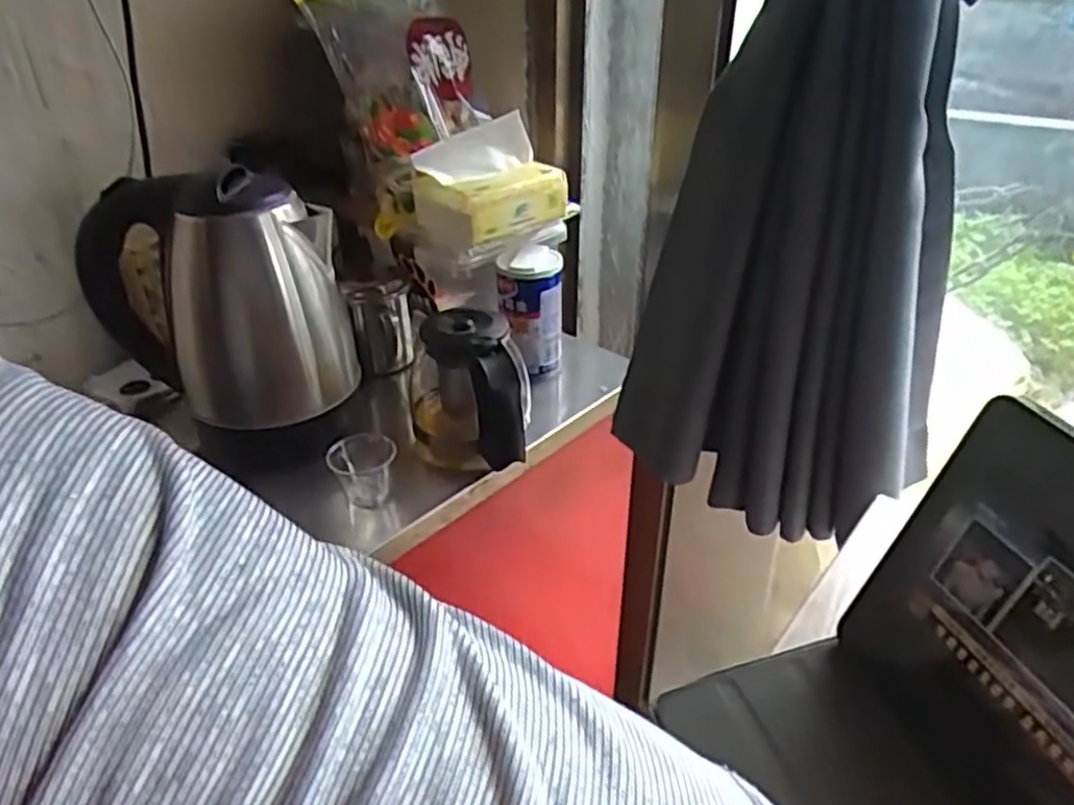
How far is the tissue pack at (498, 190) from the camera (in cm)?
72.9
